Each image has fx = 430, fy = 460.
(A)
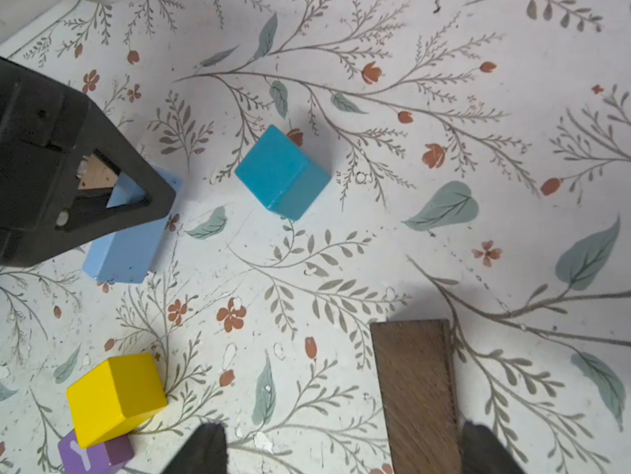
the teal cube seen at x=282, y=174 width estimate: 3.8 centimeters
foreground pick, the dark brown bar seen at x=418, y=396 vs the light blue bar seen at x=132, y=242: the dark brown bar
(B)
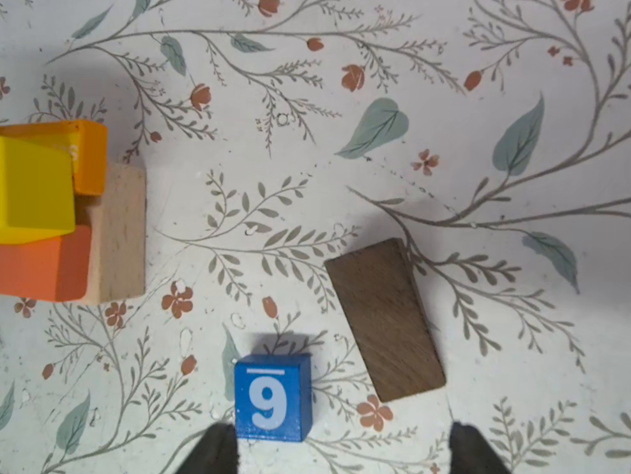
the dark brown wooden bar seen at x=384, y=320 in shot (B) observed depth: 17.0 centimeters
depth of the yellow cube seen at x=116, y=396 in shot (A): 20.5 centimeters
